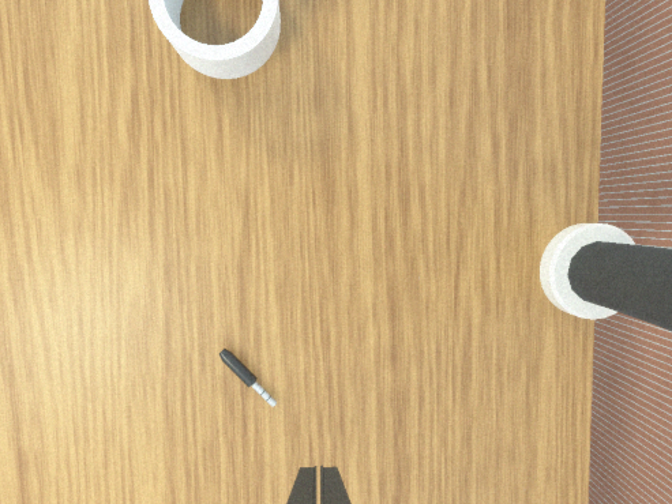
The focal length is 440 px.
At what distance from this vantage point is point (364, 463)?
429 millimetres

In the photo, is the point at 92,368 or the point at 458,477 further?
the point at 458,477

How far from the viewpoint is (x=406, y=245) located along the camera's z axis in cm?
41.5

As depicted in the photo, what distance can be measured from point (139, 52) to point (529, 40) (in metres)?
0.35

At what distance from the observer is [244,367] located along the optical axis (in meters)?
0.40

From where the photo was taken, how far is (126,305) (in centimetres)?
39.9

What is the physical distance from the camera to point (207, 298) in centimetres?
40.4

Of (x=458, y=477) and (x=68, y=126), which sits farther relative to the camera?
(x=458, y=477)

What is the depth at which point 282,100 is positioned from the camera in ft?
1.29

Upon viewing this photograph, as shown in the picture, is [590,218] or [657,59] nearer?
[590,218]

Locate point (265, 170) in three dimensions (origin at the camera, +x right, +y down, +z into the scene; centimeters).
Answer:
(-6.4, -7.3, 39.9)

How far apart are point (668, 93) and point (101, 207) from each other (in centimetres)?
74.6

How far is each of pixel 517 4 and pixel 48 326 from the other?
0.52 metres

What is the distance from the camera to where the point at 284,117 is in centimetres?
39.6

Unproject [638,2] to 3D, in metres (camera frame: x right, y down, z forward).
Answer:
(0.464, -0.383, 0.685)

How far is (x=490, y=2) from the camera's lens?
1.318 feet

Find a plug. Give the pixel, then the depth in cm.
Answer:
(246, 375), 40.2 cm

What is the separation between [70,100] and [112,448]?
31.7cm
